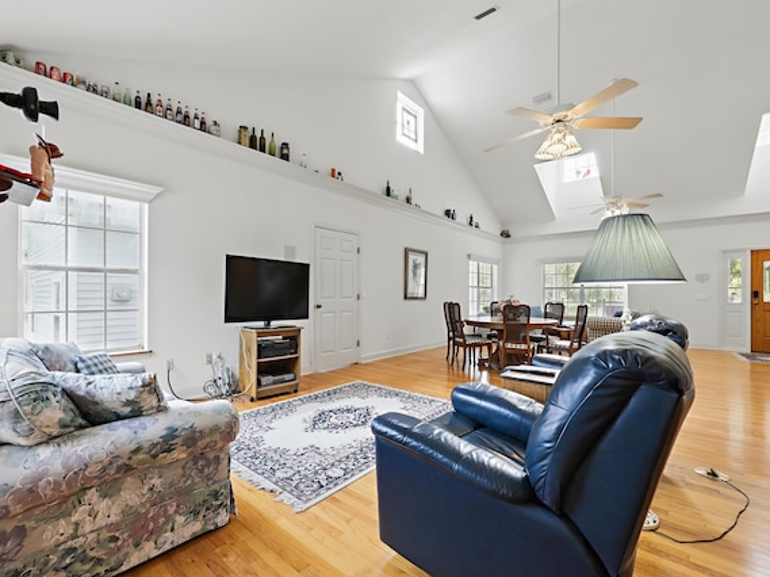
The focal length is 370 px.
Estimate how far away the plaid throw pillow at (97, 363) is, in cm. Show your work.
Opposite edges: (75, 367), (116, 365)
True size ≈ 25.6 cm
Size in the image = √((116 - 75)² + (367 - 365)²) = 41 px
Depth = focal length × true size / size in the image = 370 × 25.6 / 41 = 231.0 cm
